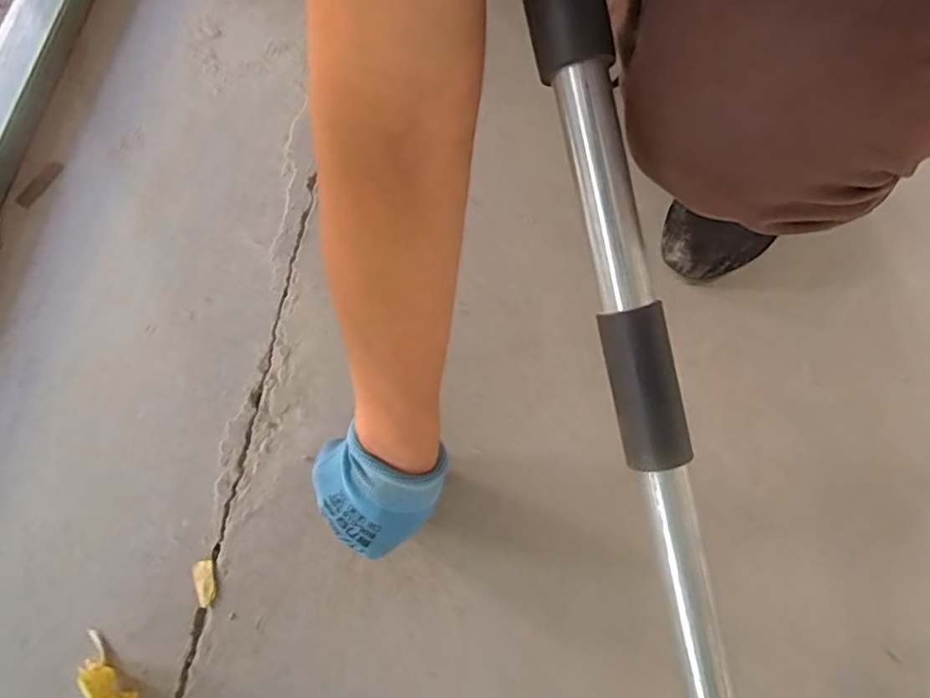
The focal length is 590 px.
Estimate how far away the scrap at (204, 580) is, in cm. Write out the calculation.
Endpoints: (201, 560), (208, 608)
Actual span ~ 4.1 cm
Apparent span = sqrt((208 - 201)**2 + (608 - 560)**2) = 49 px
Distance from the camera = focal length * actual span / apparent span = 590 * 4.1 / 49 = 49.4 cm
